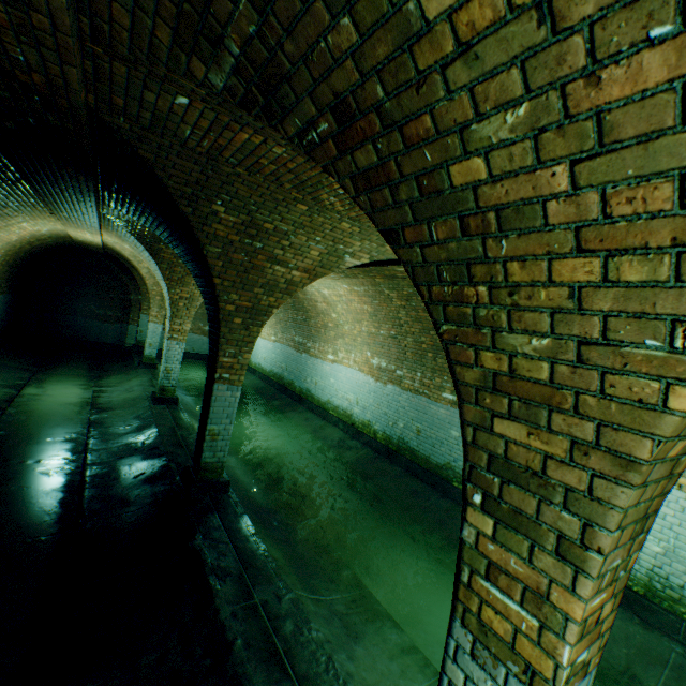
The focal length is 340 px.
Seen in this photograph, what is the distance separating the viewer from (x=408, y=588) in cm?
500

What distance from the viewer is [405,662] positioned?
3678 mm

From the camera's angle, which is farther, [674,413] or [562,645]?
[562,645]

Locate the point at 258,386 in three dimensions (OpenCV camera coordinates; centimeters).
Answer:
(-375, 194, 1530)

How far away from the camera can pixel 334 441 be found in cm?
1003

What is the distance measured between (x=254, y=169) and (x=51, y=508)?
19.0 feet

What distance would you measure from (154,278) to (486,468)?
1412 cm

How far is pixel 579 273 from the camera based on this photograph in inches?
42.1

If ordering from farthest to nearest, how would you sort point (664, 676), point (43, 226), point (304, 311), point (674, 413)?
point (304, 311) > point (43, 226) > point (664, 676) > point (674, 413)

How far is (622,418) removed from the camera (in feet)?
3.58

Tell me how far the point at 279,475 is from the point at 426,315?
4.91m

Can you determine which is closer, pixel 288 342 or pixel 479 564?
pixel 479 564

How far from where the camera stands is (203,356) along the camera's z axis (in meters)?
19.7

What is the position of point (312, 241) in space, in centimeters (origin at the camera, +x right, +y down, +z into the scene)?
(-42, -138, 467)

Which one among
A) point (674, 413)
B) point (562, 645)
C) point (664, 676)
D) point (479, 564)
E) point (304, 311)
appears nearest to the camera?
point (674, 413)

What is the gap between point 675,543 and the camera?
456cm

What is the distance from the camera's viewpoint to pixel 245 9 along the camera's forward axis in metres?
1.33

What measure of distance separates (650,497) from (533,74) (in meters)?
1.51

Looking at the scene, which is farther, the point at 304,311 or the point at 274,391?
the point at 274,391

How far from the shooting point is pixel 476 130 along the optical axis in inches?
42.9

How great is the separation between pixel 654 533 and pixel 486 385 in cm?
549

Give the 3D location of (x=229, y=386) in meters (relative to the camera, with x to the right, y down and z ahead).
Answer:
(-1.81, 0.70, 5.50)

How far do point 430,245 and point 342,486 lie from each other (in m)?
7.38
